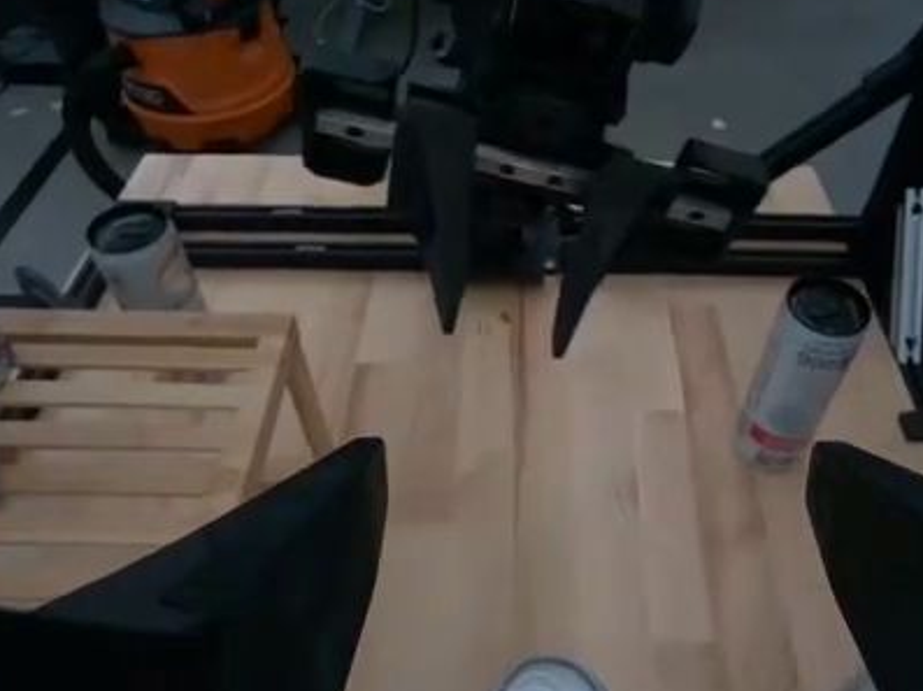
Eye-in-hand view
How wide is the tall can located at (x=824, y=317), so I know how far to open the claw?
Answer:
Somewhere near 52 mm.
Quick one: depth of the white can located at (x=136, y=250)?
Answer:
Approximately 517 mm.
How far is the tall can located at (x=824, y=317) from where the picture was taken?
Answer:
Depth: 483 mm.
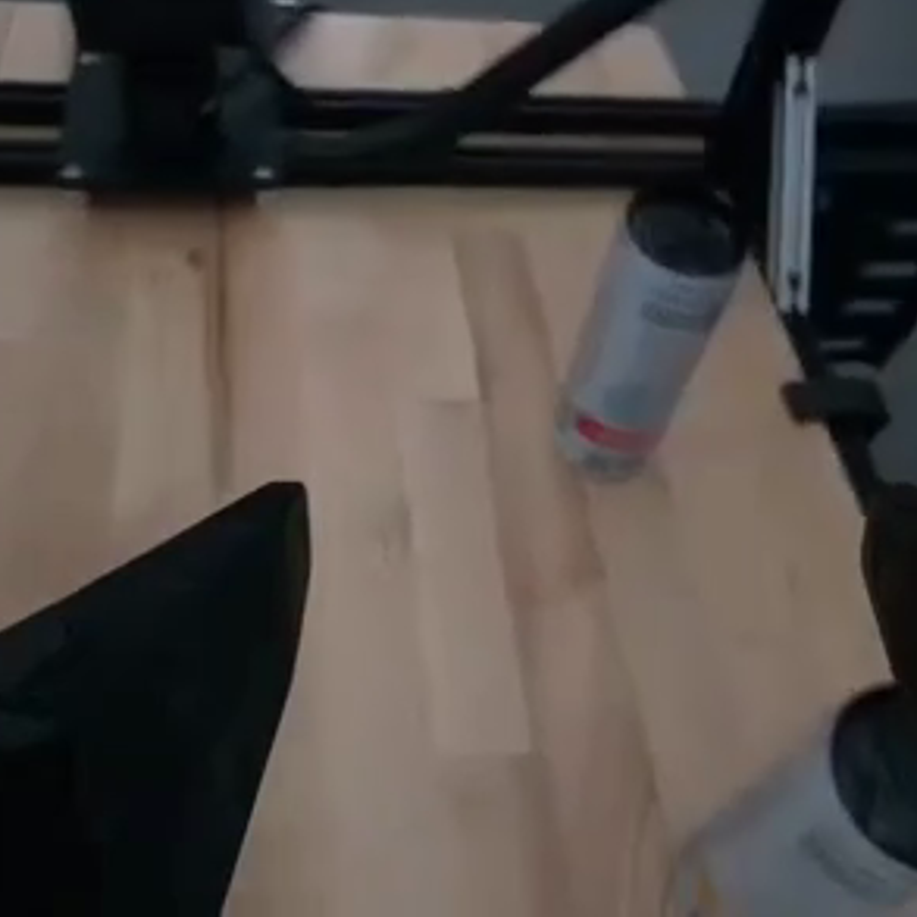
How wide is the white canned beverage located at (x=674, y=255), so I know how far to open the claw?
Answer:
Somewhere near 51 mm.
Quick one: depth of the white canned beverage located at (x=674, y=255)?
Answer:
Approximately 415 mm.
